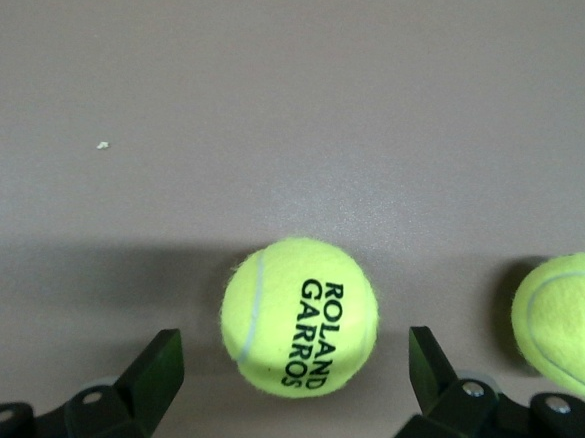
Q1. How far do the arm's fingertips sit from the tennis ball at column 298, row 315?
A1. 21 millimetres.

